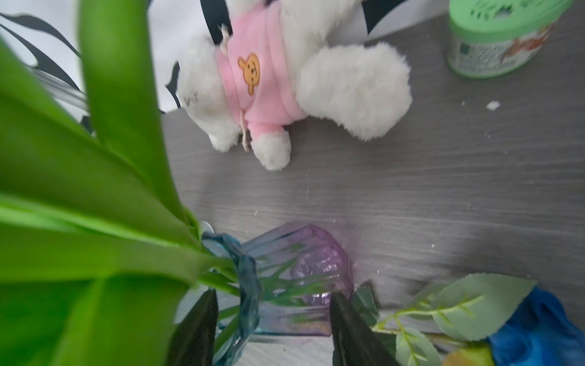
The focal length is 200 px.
If I'm looking through this camera, how far away is the white teddy seen at x=285, y=79? Round it. Its depth is about 0.22 meters.
What's the range from the camera to the green tub seen at x=500, y=38? Round it. The green tub seen at x=500, y=38 sits about 0.15 meters away.
Camera distance of the surface at x=449, y=270? Round it. It's about 0.16 meters away.
Check whether the distance from the camera to the surface at x=284, y=23 is below 0.1 meters. no
Work out how far the surface at x=307, y=32 is from the camera's viewpoint. Round it. 0.20 meters or so.
